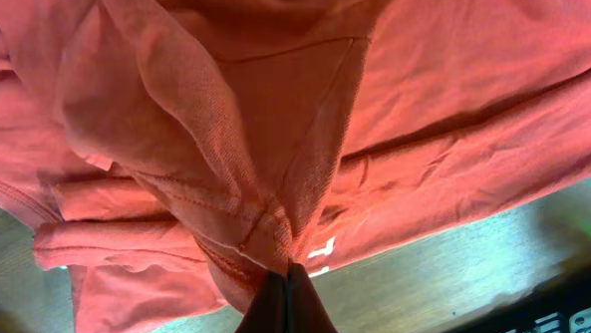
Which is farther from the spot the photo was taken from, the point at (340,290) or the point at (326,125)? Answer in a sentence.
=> Of the pair the point at (340,290) and the point at (326,125), the one farther out is the point at (340,290).
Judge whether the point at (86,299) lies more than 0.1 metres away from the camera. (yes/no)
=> yes
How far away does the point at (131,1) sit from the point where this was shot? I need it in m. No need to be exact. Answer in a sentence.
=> In this image, the depth of the point at (131,1) is roughly 0.18 metres.
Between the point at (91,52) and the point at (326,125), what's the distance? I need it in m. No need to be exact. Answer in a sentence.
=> The straight-line distance between the point at (91,52) and the point at (326,125) is 0.14 metres.
